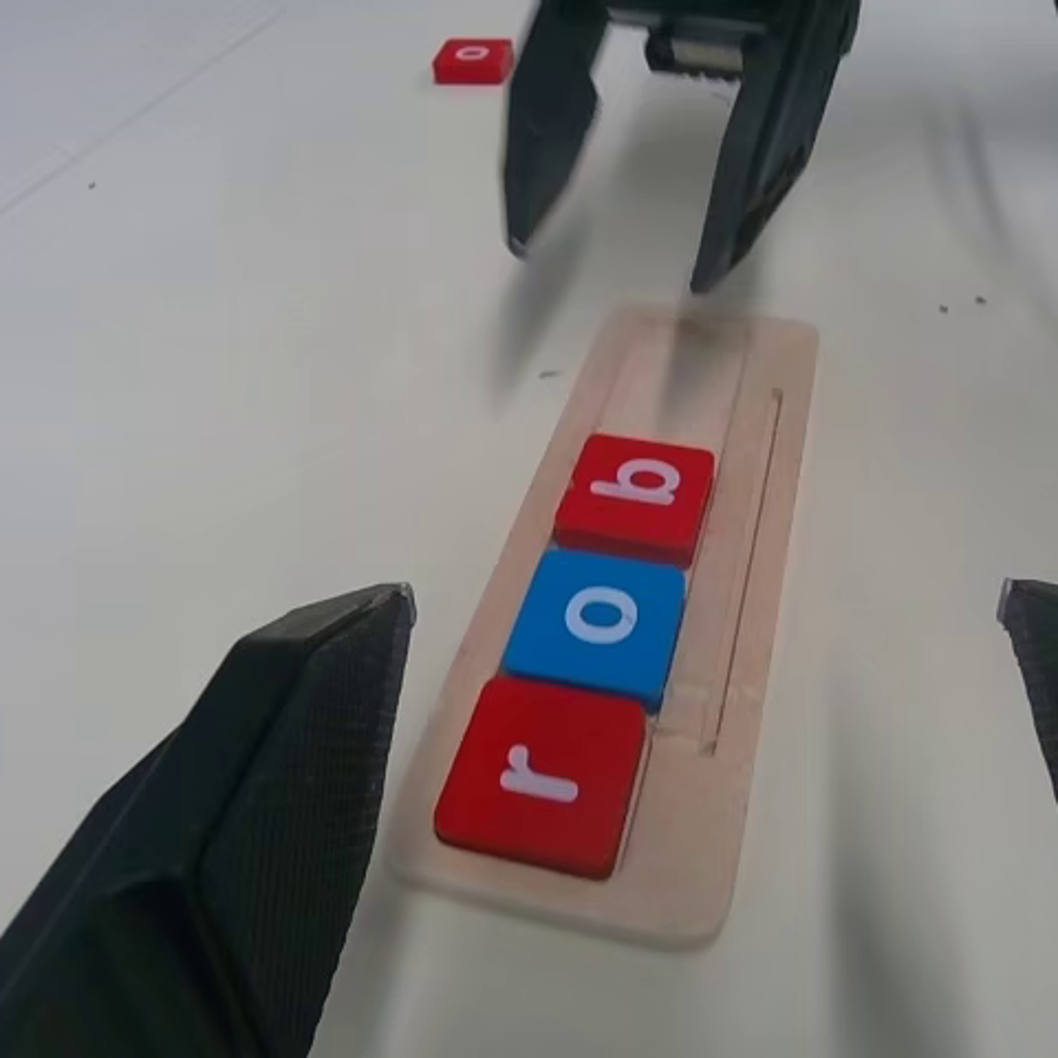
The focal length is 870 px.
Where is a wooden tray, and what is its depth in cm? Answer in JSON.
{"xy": [719, 386], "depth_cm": 23.7}
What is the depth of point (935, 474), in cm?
21.9
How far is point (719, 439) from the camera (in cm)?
22.2
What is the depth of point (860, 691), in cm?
17.8
